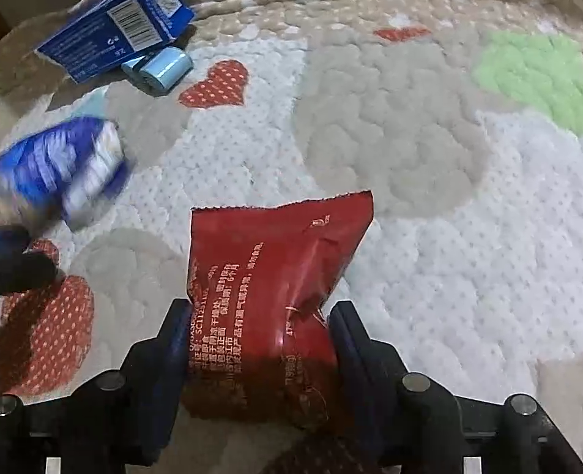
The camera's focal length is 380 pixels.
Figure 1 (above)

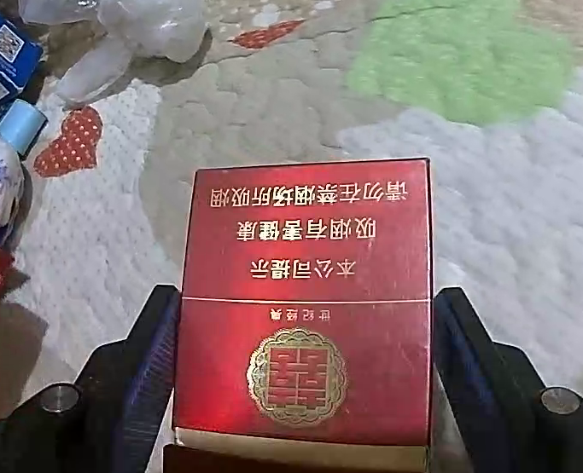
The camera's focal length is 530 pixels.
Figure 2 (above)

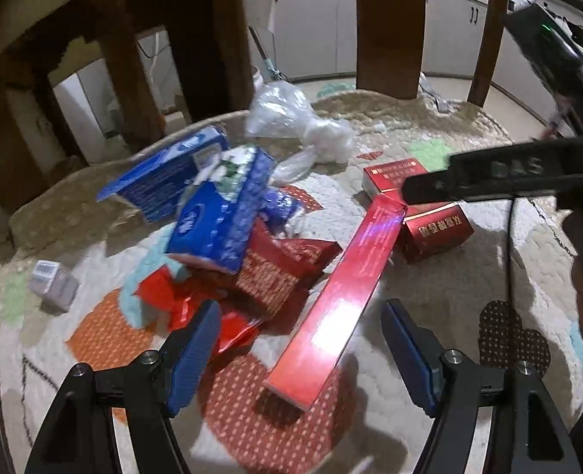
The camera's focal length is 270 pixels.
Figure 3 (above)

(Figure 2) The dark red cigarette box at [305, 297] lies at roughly 0.106 m from the camera.
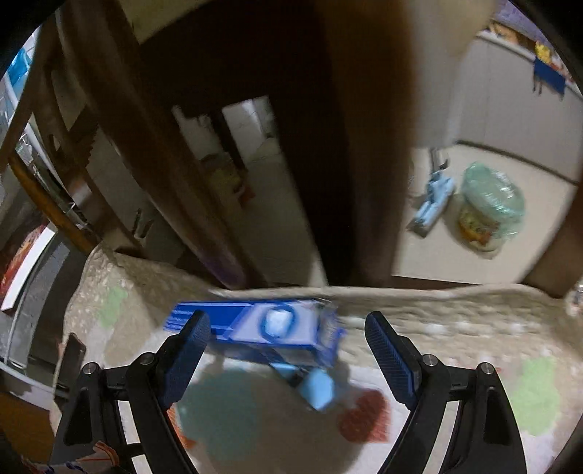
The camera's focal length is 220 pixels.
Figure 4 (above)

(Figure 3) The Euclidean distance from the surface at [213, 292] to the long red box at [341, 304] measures 0.079 m.
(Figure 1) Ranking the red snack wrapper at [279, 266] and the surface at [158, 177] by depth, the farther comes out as the surface at [158, 177].
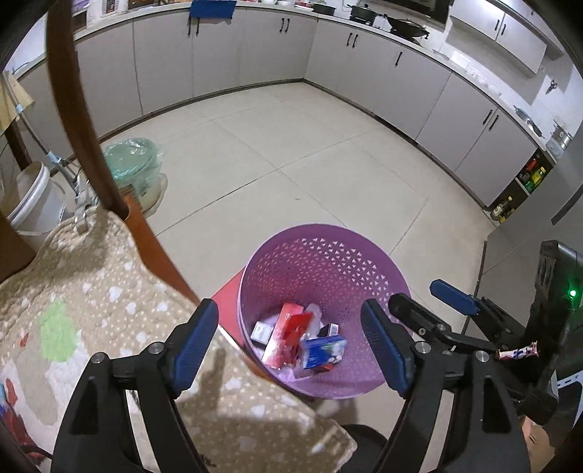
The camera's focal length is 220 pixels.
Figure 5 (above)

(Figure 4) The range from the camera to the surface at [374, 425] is 0.118 m.
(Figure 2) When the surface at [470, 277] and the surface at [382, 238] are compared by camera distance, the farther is the surface at [470, 277].
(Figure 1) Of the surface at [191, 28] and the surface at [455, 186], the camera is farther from the surface at [191, 28].
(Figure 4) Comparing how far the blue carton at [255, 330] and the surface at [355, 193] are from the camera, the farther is the blue carton at [255, 330].
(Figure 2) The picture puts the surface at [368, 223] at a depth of 0.108 m.
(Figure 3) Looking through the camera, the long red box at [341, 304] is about 0.124 m away.
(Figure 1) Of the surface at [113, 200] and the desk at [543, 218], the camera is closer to the desk at [543, 218].
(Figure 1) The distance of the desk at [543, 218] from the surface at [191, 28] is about 0.249 m.
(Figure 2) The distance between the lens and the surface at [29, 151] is 0.257 m.
